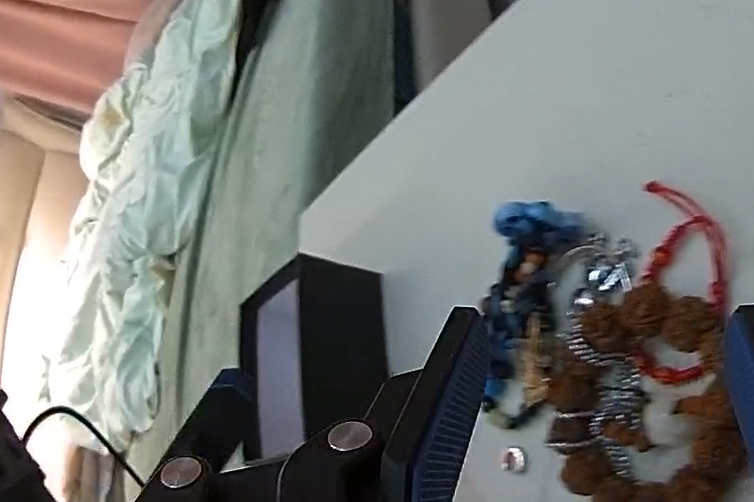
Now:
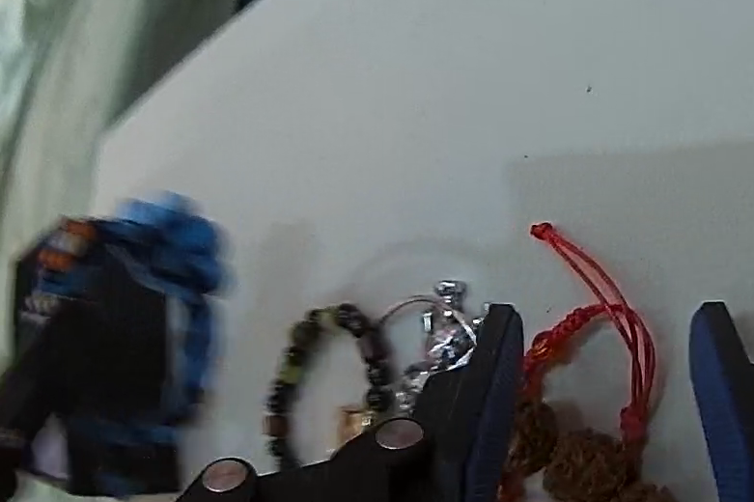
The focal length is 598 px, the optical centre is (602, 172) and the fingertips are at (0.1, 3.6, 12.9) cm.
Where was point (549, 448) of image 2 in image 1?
[666, 312]
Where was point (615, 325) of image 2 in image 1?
[702, 231]
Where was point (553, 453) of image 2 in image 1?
[668, 313]
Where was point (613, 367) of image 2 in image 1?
[703, 256]
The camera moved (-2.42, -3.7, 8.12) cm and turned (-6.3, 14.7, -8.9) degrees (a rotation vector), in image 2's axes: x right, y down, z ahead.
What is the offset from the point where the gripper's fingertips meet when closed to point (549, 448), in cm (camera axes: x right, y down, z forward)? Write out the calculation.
Same point in image 1: (666, 312)
Lens distortion: too large to triangulate
Depth by eye ~ 12.3 cm
Right of the camera ~ -1.2 cm
Down from the camera ~ 6.2 cm
Offset = (right, down, depth) - fingertips = (-1.2, 6.2, 12.3) - (0.1, 3.6, 12.9) = (-1.3, 2.6, -0.6) cm
Is that point where the fingertips would close? no
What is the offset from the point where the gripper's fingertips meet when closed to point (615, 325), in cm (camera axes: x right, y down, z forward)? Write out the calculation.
Same point in image 1: (702, 231)
Lens distortion: small
With the camera's turn undone = (702, 231) rotated by (6.3, -14.7, 8.9) degrees = (543, 167)
Parallax in y = 167 - 325 = -158 px
Pixels from centre = 167 - 172 = -5 px
Depth = (focal length * move down - pixels from centre * move ahead) / parallax = (598 * (-3.7) - (-5) * 8.12) / (-158) = (-2212.6 - (-40.6)) / (-158) = -2172 / (-158) = 13.7 cm
Right of the camera = (x - centre x) * depth / focal length = (615 - 602) * 13.7 / 598 = 0.3 cm
Down from the camera = (y - centre y) * depth / focal length = (325 - 172) * 13.7 / 598 = 3.5 cm
Offset = (right, down, depth) - fingertips = (0.3, 3.5, 13.7) - (0.1, 3.6, 12.9) = (0.2, -0.1, 0.8) cm
Is that point where the fingertips would close? maybe
